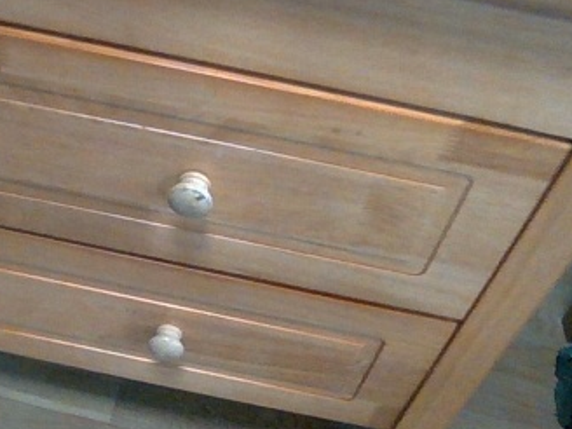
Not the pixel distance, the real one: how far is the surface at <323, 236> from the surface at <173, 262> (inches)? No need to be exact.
Around 4 inches.

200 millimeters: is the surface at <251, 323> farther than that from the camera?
yes

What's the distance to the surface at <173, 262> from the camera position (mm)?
It's roughly 450 millimeters from the lens.

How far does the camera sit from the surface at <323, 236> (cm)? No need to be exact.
Close to 42 centimeters.

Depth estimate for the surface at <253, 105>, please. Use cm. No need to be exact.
That's 36 centimeters.

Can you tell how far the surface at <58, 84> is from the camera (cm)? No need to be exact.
It's about 36 centimeters away.

